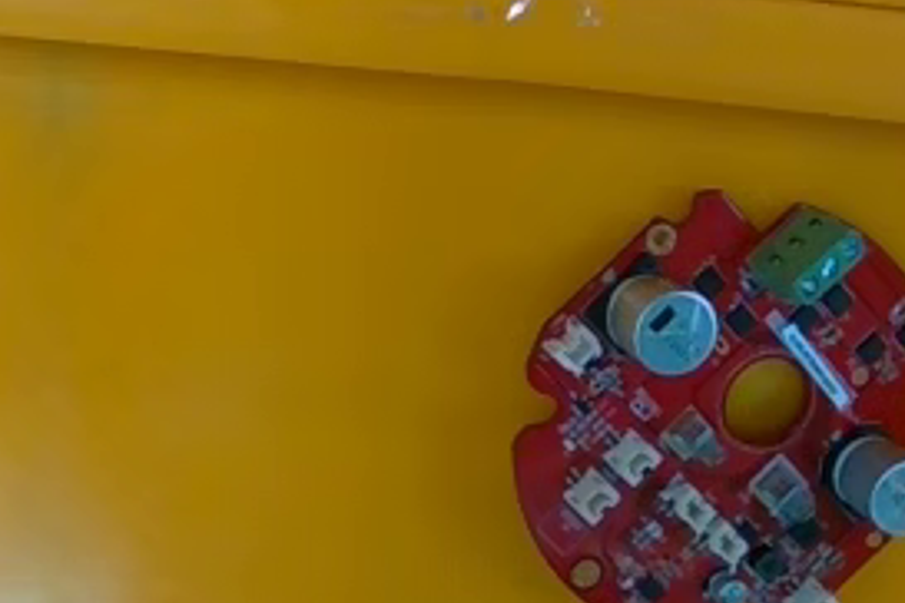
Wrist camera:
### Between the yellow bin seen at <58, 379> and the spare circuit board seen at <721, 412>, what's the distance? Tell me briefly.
Around 13.1 cm.

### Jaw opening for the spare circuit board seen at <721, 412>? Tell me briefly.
Maybe 9.2 cm.

